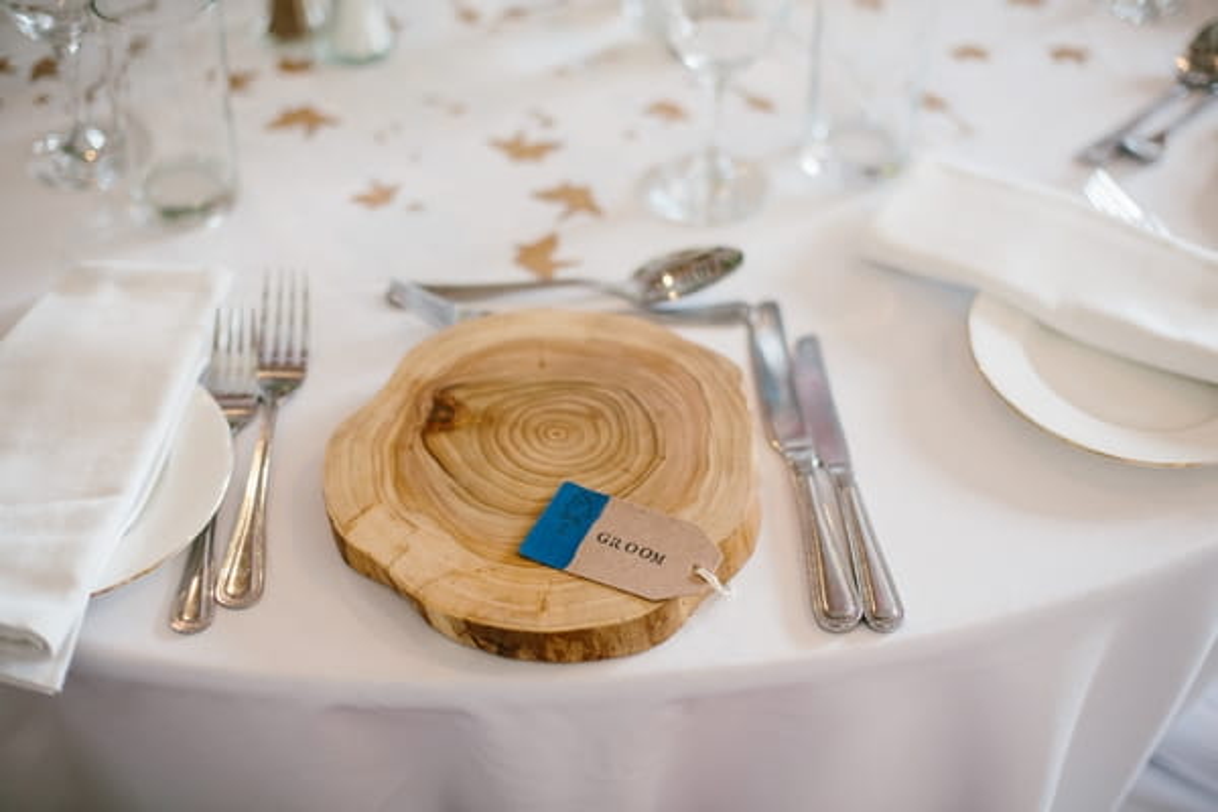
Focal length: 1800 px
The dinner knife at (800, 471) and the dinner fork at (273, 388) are 30.5 centimetres apart.
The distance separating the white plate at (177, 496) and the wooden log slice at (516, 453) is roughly 18.0 centimetres.
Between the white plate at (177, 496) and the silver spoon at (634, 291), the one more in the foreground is the white plate.
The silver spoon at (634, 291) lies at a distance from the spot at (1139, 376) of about 30.4 centimetres.
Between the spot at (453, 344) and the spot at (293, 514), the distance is 13.9 centimetres.
